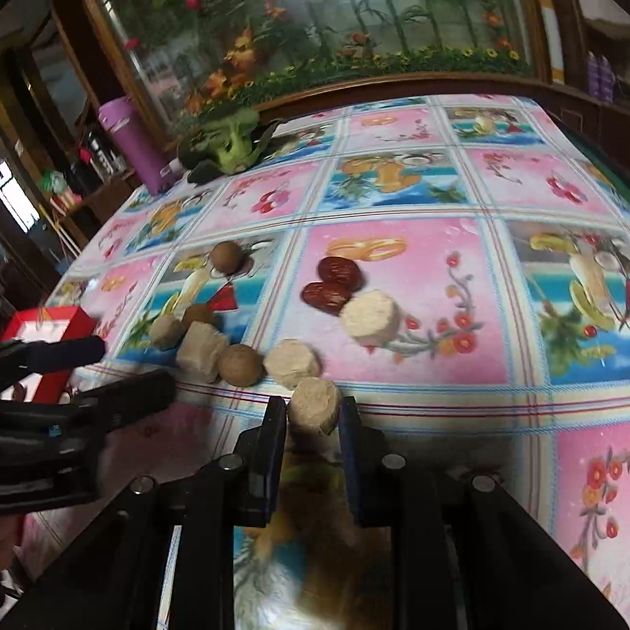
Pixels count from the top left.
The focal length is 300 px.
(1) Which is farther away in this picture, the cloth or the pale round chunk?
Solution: The cloth
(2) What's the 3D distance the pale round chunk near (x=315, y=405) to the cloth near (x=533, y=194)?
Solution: 233 mm
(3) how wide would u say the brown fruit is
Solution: 23 mm
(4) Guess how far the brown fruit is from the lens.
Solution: 136 mm
